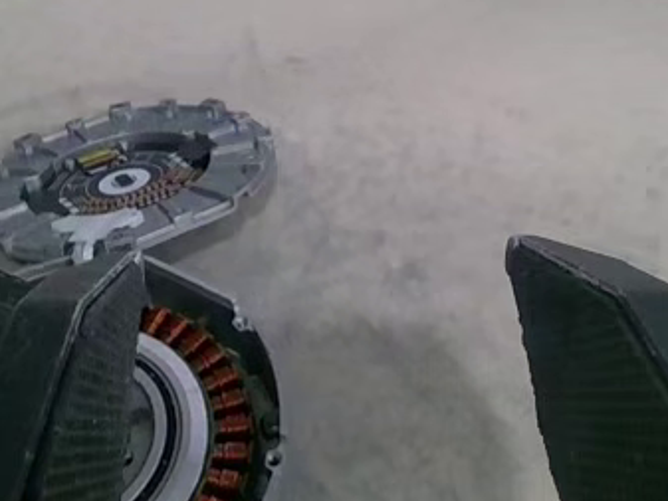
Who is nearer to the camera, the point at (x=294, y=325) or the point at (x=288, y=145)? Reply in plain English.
Depth-wise, of the point at (x=294, y=325) and the point at (x=288, y=145), the nearer is the point at (x=294, y=325).
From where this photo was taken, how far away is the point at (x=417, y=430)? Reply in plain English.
Along the camera's viewing axis, the point at (x=417, y=430) is 7.3in out.
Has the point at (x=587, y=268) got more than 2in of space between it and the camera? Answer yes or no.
Yes
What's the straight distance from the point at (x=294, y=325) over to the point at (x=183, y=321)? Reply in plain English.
The point at (x=294, y=325) and the point at (x=183, y=321) sit about 1.3in from each other.
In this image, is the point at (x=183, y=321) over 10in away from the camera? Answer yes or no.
No
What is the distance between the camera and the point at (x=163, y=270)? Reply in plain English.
In this image, the depth of the point at (x=163, y=270) is roughly 7.4in.
